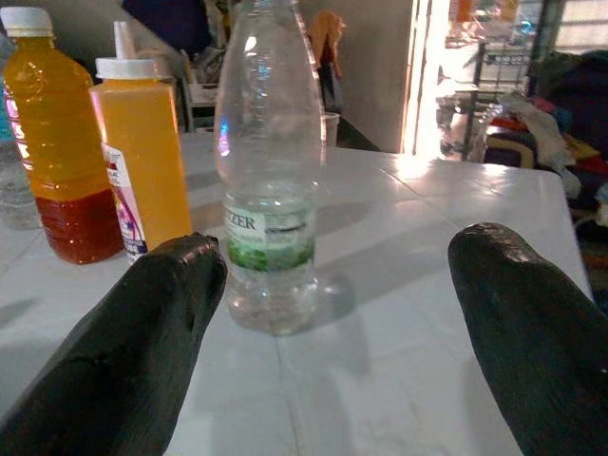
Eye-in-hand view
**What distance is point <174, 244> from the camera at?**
0.087 m.

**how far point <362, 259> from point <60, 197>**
0.254 m.

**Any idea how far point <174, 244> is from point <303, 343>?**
0.178 m.

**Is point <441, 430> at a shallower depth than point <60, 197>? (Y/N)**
Y.

